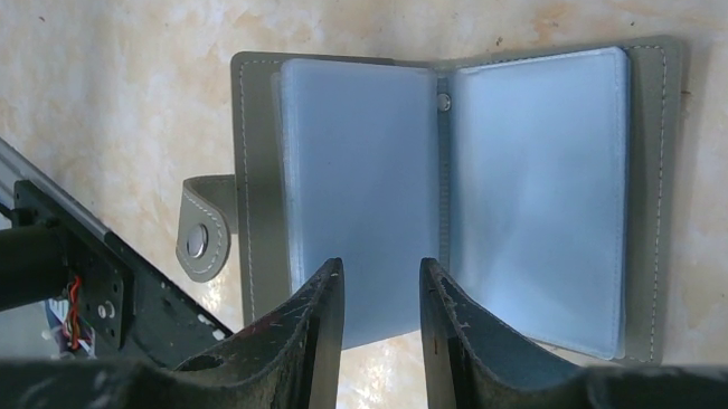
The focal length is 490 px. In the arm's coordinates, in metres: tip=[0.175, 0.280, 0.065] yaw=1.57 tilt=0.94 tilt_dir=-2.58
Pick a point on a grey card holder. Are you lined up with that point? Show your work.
Grey card holder: pixel (479, 163)
Going straight down, the gripper lands at: (451, 244)
Gap right in the image ≈ 0.011 m
Gap up in the image ≈ 0.031 m
Image right, in the arm's axes = (cos(yaw), sin(yaw)) = (cos(1.57), sin(1.57)) = (0.001, 1.000)
Image up, in the arm's axes = (-sin(yaw), cos(yaw)) = (-1.000, 0.001)
Move = gap right × image right + gap up × image up = 0.011 × (0.001, 1.000) + 0.031 × (-1.000, 0.001) = (-0.031, 0.011) m
Goal = tip + move = (0.175, 0.280) + (-0.031, 0.011) = (0.144, 0.291) m
Length of the move = √((-0.031)² + 0.011²) = 0.033 m
Lined up (within 0.02 m)? 0.033 ≥ 0.02, so no
